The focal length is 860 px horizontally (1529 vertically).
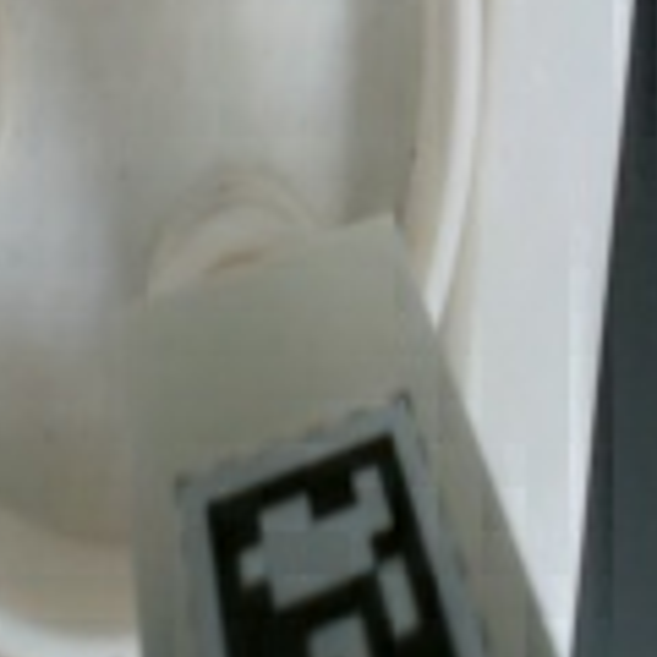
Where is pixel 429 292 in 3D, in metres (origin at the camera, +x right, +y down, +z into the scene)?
(0.015, -0.003, 0.130)

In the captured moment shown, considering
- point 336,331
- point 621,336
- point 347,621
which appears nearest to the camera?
point 347,621

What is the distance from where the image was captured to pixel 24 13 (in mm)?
136

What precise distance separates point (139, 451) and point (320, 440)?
0.021 m

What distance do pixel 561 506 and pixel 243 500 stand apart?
69 millimetres

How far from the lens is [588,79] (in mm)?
127

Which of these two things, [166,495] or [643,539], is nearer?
[166,495]

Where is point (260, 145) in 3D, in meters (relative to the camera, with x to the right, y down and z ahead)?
(-0.011, -0.017, 0.143)

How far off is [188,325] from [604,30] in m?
0.066

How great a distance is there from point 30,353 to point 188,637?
0.249 feet

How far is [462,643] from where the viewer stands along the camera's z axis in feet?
0.232

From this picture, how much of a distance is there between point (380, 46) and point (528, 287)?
33mm

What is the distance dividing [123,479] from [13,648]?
0.025 m

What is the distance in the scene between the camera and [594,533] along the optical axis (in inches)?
6.76

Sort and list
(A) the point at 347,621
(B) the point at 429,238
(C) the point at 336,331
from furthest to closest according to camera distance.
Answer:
1. (B) the point at 429,238
2. (C) the point at 336,331
3. (A) the point at 347,621

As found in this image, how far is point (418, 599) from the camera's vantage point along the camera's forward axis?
2.85 inches

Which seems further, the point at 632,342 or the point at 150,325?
the point at 632,342

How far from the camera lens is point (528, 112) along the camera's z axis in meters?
0.126

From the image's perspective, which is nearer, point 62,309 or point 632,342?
point 62,309

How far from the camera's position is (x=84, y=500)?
14.4 centimetres

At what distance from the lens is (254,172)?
0.142 metres

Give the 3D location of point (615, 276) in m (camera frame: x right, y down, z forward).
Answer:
(0.054, -0.006, 0.164)

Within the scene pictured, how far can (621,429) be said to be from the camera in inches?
6.66
